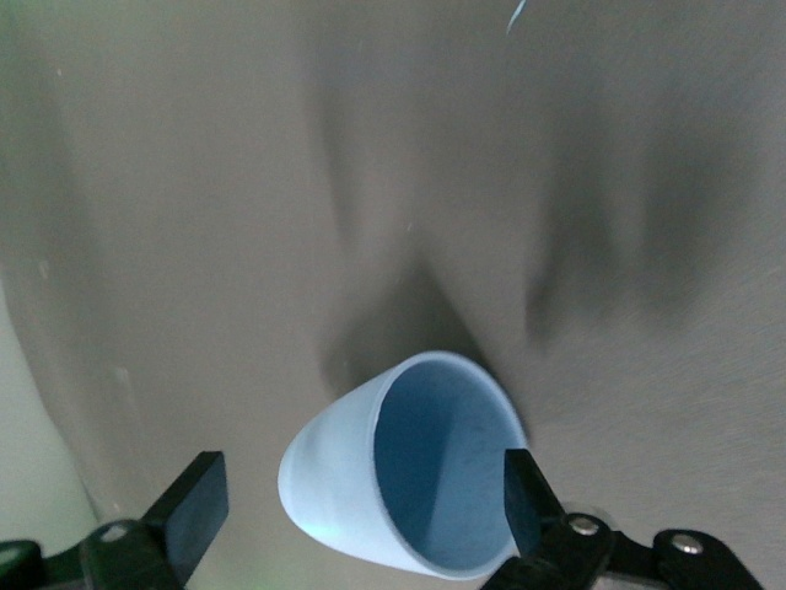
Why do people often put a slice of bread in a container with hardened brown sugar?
Its moisture softens the sugar
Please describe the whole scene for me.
A wrist or gripper camera looks at a plain greyish surface with several soft shadows on it. A pale blue cup lies tilted near the bottom of the view, with its open end visible. Two dark gripper fingers with metal screws reach in from the bottom edge, and a paler area shows at the lower left.
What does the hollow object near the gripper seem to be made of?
Probably plastic
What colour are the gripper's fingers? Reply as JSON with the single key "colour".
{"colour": "black"}
